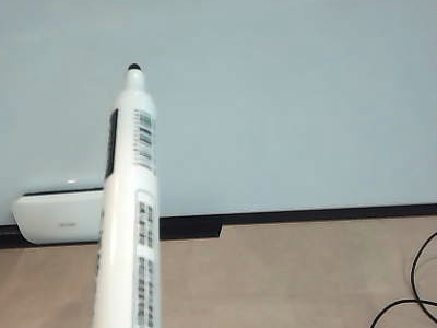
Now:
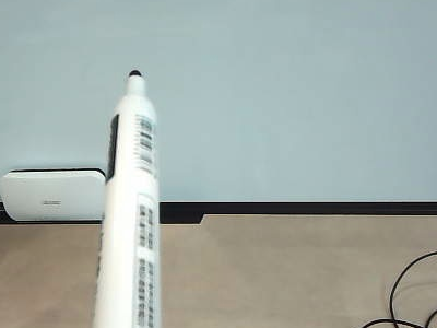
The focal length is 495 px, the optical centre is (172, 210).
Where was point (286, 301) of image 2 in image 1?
[306, 282]
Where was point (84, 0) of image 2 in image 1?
[85, 22]
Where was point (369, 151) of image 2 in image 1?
[391, 155]
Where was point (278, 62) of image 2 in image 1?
[291, 72]
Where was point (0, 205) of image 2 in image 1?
[15, 227]
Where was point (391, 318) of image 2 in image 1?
[415, 297]
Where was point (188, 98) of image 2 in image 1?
[199, 114]
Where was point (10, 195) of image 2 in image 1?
[25, 218]
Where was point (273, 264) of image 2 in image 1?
[290, 244]
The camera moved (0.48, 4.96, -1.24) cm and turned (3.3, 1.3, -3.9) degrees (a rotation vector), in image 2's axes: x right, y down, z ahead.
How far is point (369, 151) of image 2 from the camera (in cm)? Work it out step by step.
Match in image 1: (391, 155)
Lens distortion: small
Without the rotation = (391, 155) rotated by (-3.3, -1.3, 3.9) degrees = (379, 198)
Disparity in y = 198 - 151 = 47 px
Pixels from centre = 198 - 210 = -12 px
Depth = (focal length * move down - pixels from centre * move ahead) / disparity = (495 * 4.96 - (-12) * (-1.24)) / 47 = (2455.2 - 14.88) / 47 = 2440.32 / 47 = 51.9 cm
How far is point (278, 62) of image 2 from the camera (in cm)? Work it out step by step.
Match in image 1: (291, 72)
Lens distortion: small
Without the rotation = (291, 72) rotated by (-3.3, -1.3, 3.9) degrees = (286, 111)
Disparity in y = 111 - 62 = 49 px
Pixels from centre = 111 - 210 = -99 px
Depth = (focal length * move down - pixels from centre * move ahead) / disparity = (495 * 4.96 - (-99) * (-1.24)) / 49 = (2455.2 - 122.76) / 49 = 2332.44 / 49 = 47.6 cm
